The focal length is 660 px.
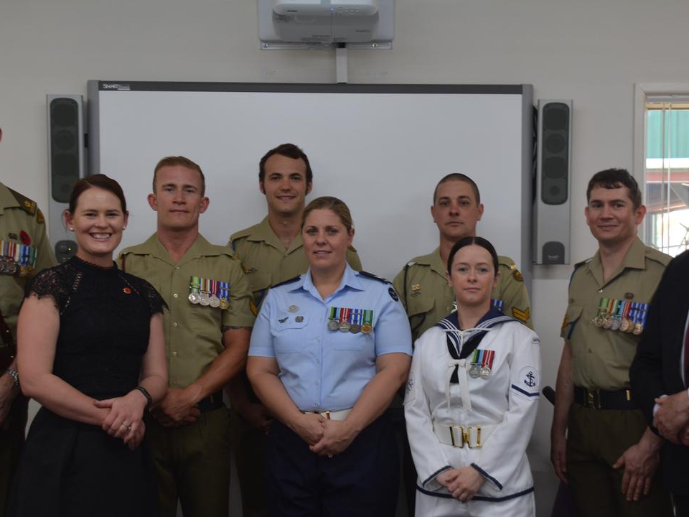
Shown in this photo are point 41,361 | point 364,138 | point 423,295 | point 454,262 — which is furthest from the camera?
point 364,138

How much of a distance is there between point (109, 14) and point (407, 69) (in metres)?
1.54

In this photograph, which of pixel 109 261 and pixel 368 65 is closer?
pixel 109 261

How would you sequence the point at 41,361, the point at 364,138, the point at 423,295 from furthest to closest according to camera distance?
the point at 364,138
the point at 423,295
the point at 41,361

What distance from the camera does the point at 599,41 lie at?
3.38 meters

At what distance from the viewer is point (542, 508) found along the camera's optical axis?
332 centimetres

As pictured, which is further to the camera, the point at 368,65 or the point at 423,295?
the point at 368,65

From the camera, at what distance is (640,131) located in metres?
3.37

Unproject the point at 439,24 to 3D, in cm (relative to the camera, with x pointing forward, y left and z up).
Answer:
(339, -49, 121)

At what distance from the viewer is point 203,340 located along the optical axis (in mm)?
2513

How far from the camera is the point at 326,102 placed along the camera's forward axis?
331cm

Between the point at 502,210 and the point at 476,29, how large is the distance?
950 millimetres

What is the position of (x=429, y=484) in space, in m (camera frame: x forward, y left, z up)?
(2.10, -0.27, -0.72)

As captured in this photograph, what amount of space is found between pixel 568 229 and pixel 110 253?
224 centimetres

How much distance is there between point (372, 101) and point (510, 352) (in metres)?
1.67

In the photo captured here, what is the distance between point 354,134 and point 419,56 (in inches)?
21.4

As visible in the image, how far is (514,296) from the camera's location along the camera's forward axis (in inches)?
106

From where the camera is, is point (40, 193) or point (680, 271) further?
point (40, 193)

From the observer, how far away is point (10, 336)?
234 cm

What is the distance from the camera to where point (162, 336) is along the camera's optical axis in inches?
82.0

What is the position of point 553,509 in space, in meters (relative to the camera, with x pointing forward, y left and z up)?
(2.98, -0.96, -1.15)

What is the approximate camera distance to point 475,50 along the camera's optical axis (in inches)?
133

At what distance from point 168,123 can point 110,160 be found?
333mm
